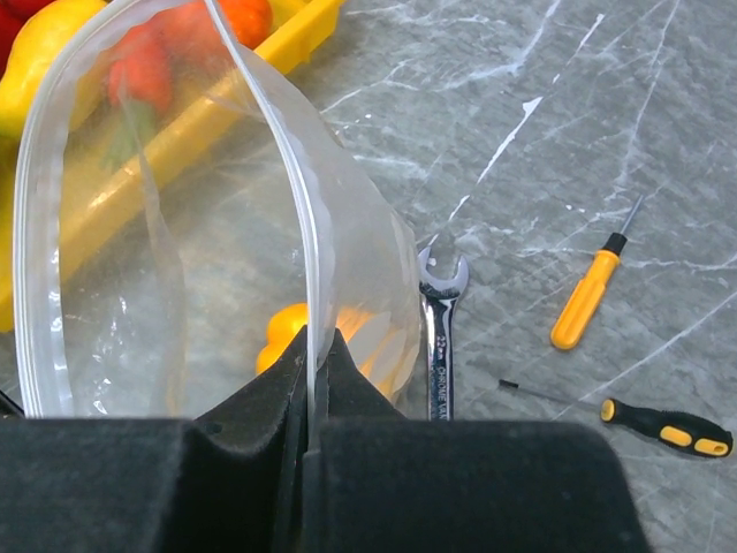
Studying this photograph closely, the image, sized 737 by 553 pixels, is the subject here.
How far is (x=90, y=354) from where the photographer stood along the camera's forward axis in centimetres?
32.1

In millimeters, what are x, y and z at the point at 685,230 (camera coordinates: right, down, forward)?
(251, -36, 409)

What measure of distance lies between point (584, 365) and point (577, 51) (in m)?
0.270

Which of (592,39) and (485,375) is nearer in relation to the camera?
(485,375)

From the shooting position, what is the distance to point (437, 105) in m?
0.409

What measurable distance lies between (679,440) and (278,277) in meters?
0.293

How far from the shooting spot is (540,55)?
43.4 centimetres

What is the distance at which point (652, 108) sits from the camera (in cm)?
43.5

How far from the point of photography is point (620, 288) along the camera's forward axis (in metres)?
0.389

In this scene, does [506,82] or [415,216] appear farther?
[506,82]

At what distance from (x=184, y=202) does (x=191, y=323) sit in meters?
0.090

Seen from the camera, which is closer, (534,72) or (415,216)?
(415,216)

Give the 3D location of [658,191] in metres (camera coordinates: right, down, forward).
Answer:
(0.233, -0.068, 0.415)

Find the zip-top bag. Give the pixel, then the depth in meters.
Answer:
[130,265], 0.340 meters

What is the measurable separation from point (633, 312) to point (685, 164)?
0.141 metres

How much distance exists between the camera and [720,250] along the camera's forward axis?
1.338 ft

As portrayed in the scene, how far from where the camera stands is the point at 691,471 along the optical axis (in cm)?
36.0

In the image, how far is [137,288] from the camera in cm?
34.0
